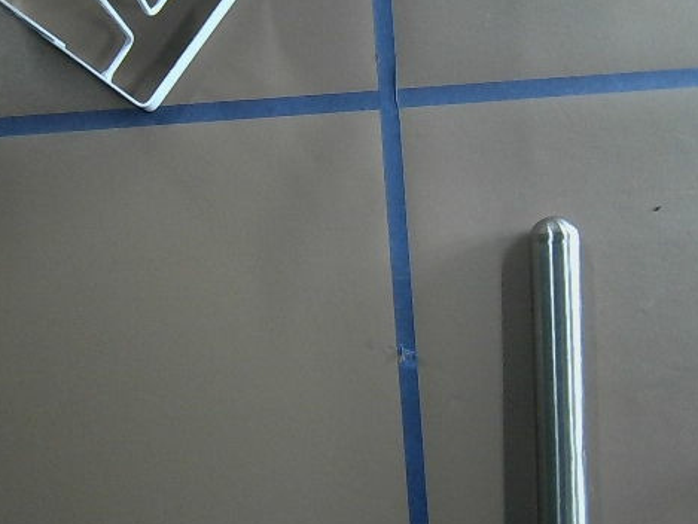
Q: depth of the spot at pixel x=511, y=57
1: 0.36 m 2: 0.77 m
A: 1
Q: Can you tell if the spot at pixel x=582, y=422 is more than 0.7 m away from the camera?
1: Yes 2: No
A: 2
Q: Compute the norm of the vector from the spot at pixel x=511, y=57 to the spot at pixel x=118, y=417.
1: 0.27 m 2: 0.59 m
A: 1
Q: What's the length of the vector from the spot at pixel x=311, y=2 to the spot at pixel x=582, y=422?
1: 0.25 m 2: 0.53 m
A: 1
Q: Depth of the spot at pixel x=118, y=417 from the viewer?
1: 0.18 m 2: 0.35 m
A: 2
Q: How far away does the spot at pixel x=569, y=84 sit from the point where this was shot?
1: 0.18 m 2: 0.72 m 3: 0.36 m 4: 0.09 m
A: 3
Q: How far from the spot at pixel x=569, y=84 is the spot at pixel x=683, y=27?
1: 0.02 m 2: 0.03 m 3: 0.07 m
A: 3
